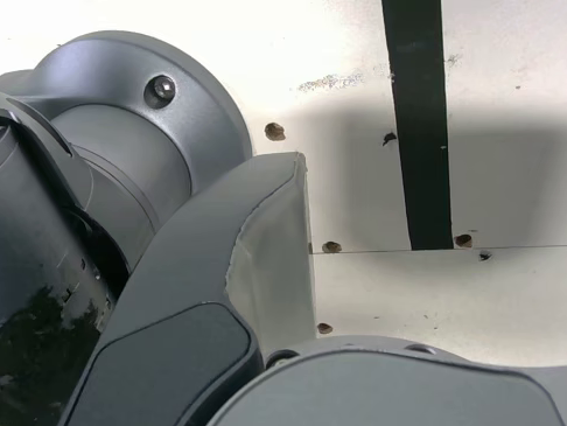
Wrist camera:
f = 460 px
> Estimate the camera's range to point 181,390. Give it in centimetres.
About 6.4 centimetres.
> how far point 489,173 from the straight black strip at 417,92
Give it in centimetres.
About 4.9 centimetres.
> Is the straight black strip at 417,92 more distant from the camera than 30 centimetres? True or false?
False.
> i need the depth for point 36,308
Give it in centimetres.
About 12.1 centimetres.
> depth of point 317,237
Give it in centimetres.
About 23.3 centimetres.
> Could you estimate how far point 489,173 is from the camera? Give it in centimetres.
About 19.0 centimetres.
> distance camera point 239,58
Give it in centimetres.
About 18.1 centimetres.
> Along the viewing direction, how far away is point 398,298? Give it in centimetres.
About 24.9 centimetres.
